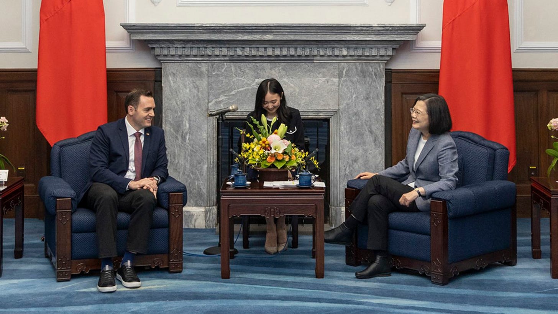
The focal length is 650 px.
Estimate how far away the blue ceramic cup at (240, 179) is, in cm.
405.5
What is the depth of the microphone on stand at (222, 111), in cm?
441.4
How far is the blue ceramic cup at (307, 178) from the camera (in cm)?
403.5
